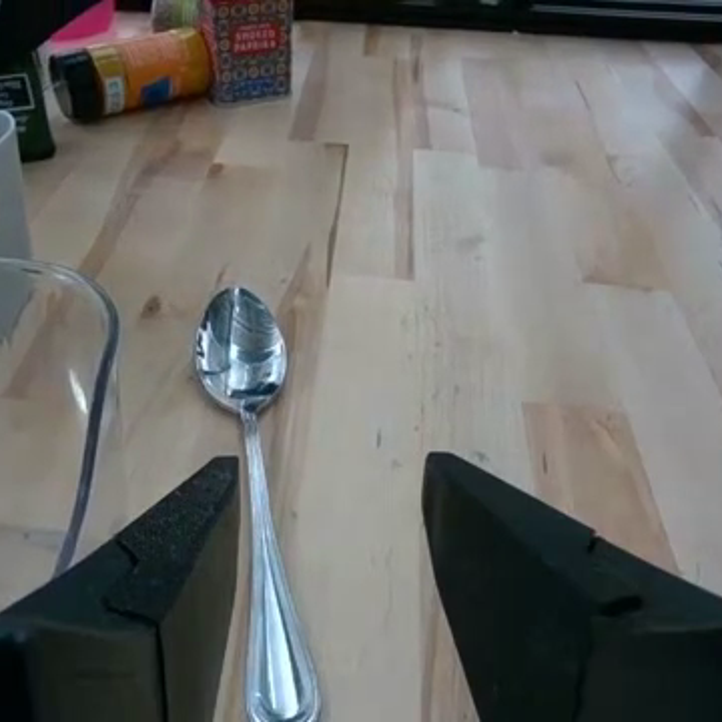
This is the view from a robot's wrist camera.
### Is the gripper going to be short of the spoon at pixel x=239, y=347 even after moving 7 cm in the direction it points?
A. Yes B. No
A.

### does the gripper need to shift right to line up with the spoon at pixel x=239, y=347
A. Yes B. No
B.

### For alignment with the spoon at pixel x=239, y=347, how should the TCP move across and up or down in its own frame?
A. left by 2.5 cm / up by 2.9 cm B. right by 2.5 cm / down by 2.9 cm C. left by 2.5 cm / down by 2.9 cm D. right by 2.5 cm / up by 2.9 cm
C.

